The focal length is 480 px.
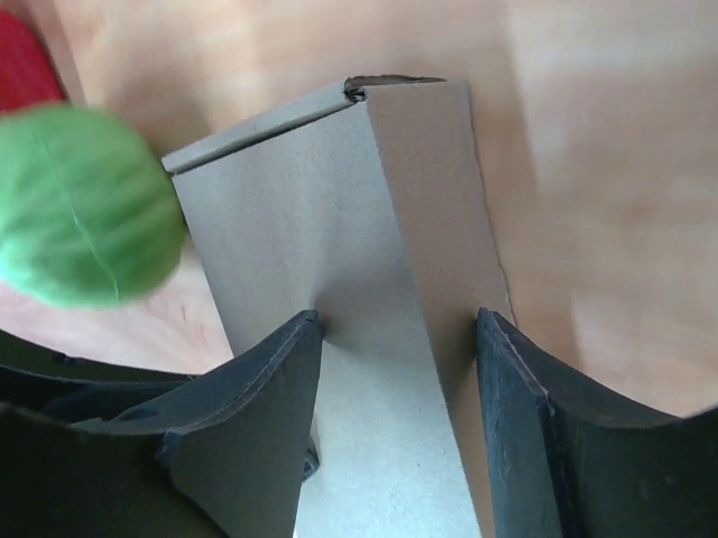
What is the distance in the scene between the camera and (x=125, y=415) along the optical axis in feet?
0.257

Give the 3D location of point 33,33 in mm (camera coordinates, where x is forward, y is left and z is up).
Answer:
(296, 192, 140)

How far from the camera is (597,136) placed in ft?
0.435

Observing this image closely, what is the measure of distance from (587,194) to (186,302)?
233mm

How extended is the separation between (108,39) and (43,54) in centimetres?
6.3

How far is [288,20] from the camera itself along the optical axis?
18.5 cm

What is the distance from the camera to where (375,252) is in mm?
127

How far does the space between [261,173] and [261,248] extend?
0.025m

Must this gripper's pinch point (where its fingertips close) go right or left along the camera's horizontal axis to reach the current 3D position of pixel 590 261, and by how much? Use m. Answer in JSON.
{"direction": "right", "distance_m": 0.067}

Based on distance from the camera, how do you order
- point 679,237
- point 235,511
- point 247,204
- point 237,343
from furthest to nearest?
point 237,343 → point 247,204 → point 679,237 → point 235,511

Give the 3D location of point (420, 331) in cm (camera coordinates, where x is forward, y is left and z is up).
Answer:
(12.6, -1.6, -1.6)

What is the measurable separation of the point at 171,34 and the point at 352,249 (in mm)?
164

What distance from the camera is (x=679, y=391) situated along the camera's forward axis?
0.461ft

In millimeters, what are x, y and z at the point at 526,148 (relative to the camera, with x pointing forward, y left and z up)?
(146, -52, 38)

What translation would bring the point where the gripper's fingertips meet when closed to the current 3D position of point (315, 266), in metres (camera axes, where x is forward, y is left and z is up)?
(-0.006, 0.018, 0.018)

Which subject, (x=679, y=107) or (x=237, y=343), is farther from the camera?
(x=237, y=343)

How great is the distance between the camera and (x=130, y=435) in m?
0.049

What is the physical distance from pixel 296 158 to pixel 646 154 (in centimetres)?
9.7

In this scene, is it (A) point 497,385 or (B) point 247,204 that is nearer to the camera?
(A) point 497,385

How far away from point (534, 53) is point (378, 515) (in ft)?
0.508

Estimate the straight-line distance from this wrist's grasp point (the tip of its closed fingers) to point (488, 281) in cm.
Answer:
3.9

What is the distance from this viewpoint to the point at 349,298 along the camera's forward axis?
0.454 feet

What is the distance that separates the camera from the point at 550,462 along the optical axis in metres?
0.068

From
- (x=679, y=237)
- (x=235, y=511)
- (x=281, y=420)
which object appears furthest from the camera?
(x=679, y=237)

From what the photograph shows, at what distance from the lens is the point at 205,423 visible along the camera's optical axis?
2.70 inches

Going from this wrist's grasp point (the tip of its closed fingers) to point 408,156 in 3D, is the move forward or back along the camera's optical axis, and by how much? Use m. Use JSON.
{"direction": "back", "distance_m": 0.024}

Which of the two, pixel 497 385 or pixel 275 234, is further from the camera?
pixel 275 234
